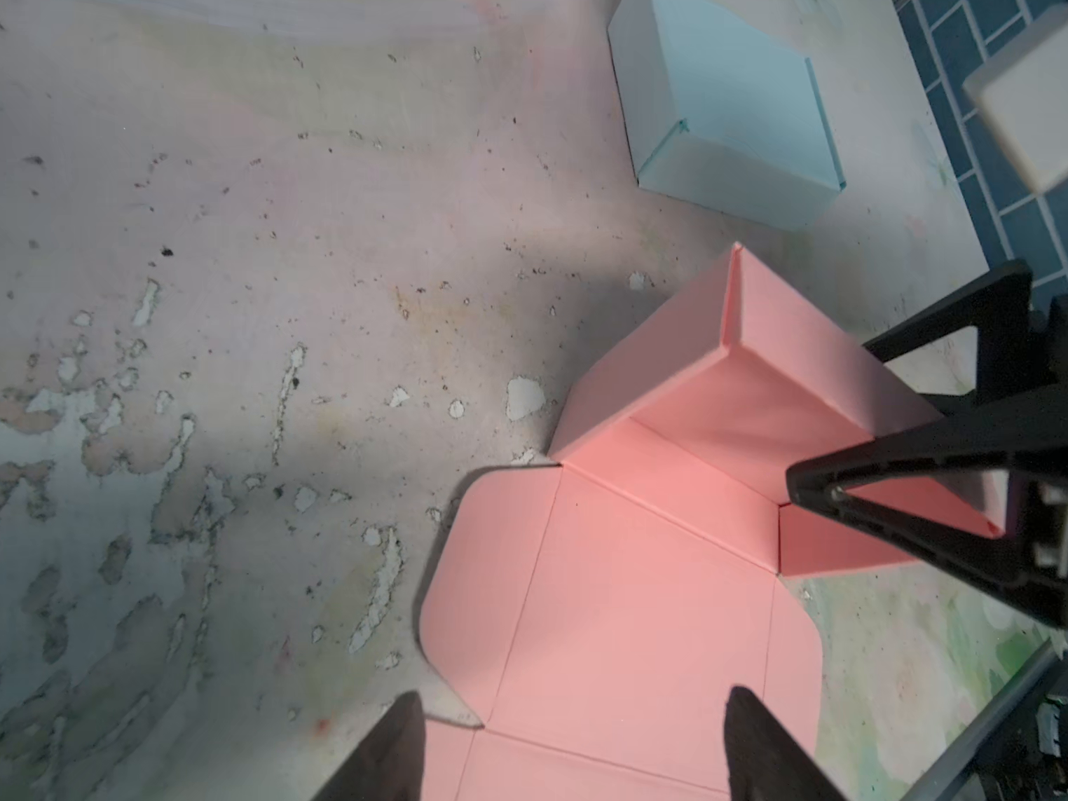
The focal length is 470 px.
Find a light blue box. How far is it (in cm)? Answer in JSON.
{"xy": [722, 106], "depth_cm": 27.4}
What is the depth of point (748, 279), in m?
0.141
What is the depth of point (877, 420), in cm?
15.5
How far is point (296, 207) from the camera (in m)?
0.186
